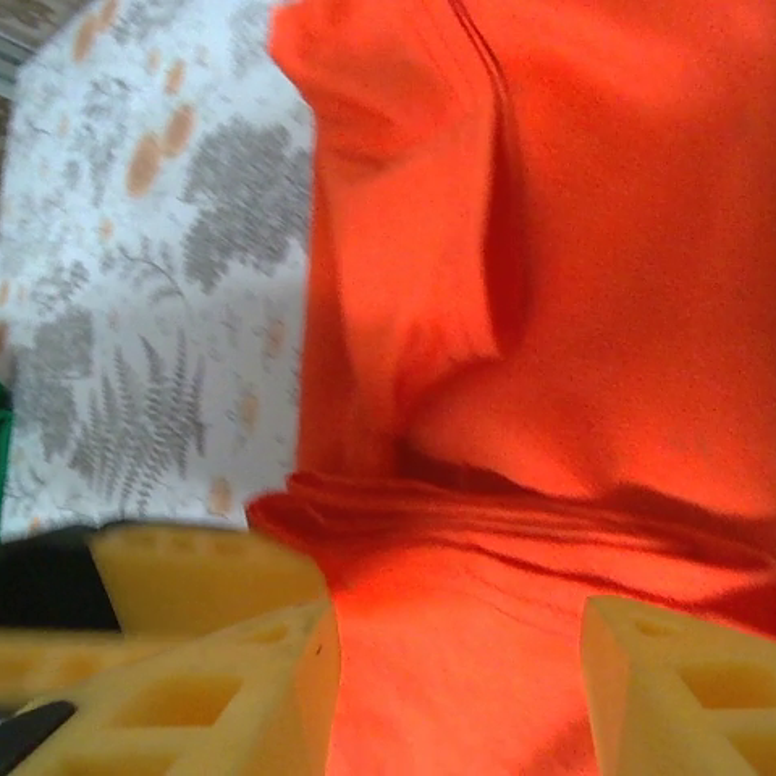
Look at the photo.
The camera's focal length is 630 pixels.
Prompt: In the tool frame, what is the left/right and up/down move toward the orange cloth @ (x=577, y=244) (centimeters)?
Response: The in-plane displacement from the gripper axis to the orange cloth @ (x=577, y=244) amounts to 3.3cm right and 3.5cm up.

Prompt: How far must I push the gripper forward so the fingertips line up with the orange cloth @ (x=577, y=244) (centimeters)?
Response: About 10.1cm along the axis.

